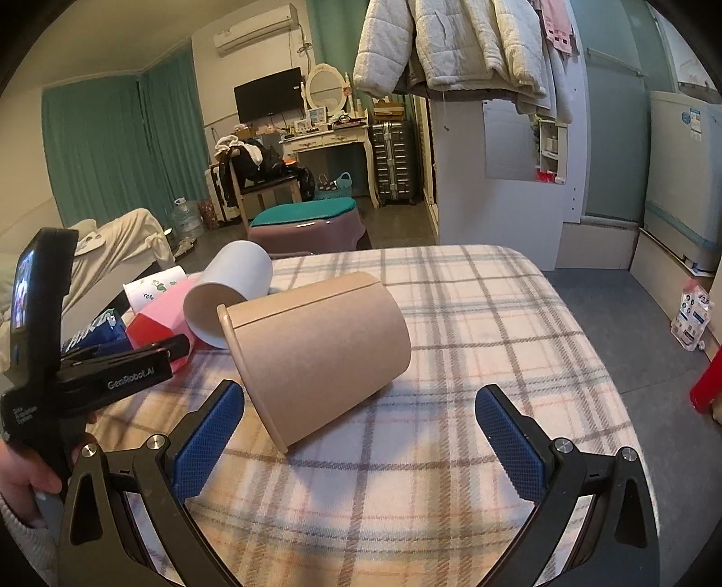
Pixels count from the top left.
Query: Tell me: the spot at 252,253 or the spot at 520,510, which is nearer the camera?
Result: In the comparison between the spot at 252,253 and the spot at 520,510, the closer to the camera is the spot at 520,510.
Query: Depth to the spot at 230,341, please.
Result: The camera sees the spot at 230,341 at a depth of 10.9 centimetres.
Query: Tell me how far it is between the spot at 189,240 and the spot at 520,510.
Result: A straight line from the spot at 189,240 to the spot at 520,510 would be 282.0 centimetres long.
Query: How far into the scene is the spot at 149,166, counting from the camera?
Result: The range from the camera to the spot at 149,166 is 248.8 centimetres.
